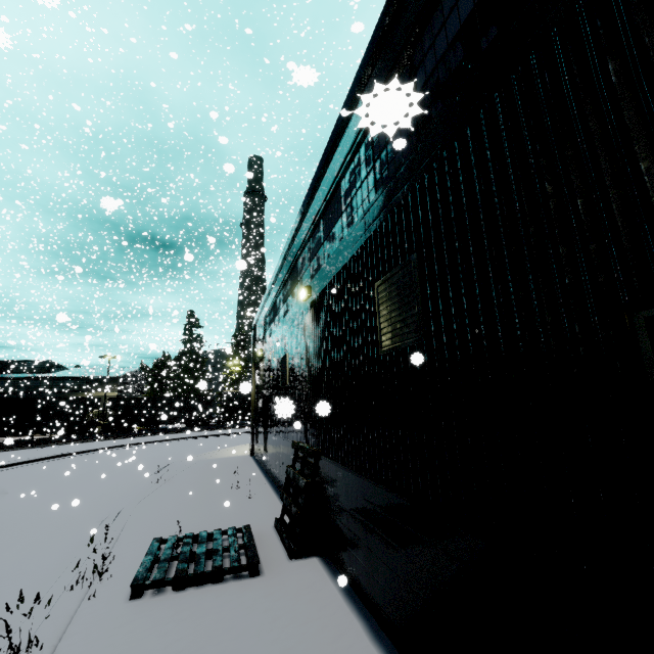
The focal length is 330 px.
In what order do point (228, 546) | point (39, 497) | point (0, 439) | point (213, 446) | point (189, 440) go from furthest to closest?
1. point (0, 439)
2. point (189, 440)
3. point (213, 446)
4. point (39, 497)
5. point (228, 546)

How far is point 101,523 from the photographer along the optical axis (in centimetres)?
896

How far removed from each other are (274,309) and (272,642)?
1163 cm

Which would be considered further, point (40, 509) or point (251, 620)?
point (40, 509)

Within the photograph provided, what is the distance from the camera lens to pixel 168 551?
6.11m

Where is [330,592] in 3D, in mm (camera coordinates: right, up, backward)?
(54, -4026, -4965)

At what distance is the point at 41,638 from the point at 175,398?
4319cm

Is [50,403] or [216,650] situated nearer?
[216,650]

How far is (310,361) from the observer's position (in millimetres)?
7855

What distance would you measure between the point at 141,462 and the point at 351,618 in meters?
19.3

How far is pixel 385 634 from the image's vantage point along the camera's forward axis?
4.01 meters

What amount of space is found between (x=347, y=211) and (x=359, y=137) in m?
1.22

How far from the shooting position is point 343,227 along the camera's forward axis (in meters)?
6.41

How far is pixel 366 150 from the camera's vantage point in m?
5.51

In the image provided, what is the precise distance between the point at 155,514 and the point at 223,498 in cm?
198

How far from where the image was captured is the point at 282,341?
37.6 feet

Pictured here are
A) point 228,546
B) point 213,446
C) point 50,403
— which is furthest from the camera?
point 50,403

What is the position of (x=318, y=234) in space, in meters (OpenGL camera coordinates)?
(-0.22, 2.30, -8.14)

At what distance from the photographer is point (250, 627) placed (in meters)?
4.21

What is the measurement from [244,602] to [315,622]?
1.18 m

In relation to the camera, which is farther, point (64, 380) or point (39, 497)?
point (64, 380)

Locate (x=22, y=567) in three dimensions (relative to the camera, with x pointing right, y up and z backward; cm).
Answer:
(-622, -493, -670)

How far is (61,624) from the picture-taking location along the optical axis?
436cm
